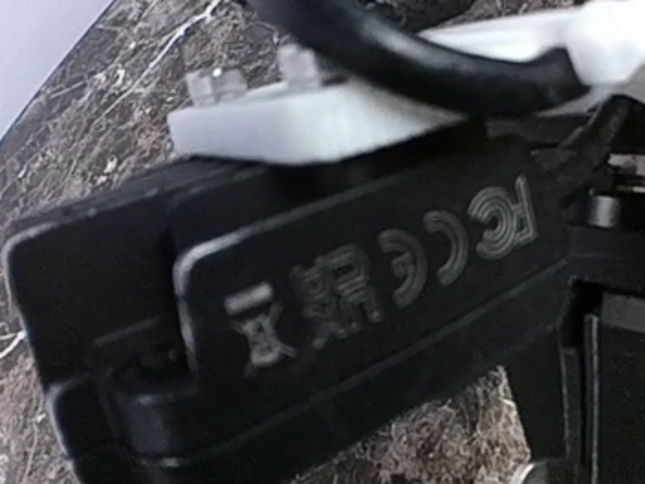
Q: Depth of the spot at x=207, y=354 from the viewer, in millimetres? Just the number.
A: 43
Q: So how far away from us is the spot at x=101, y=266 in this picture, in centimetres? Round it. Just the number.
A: 5
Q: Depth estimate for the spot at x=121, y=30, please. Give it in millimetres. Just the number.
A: 587
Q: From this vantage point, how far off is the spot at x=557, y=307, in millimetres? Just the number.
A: 61
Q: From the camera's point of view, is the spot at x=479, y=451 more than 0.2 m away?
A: yes
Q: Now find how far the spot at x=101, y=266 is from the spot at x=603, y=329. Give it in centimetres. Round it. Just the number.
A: 7
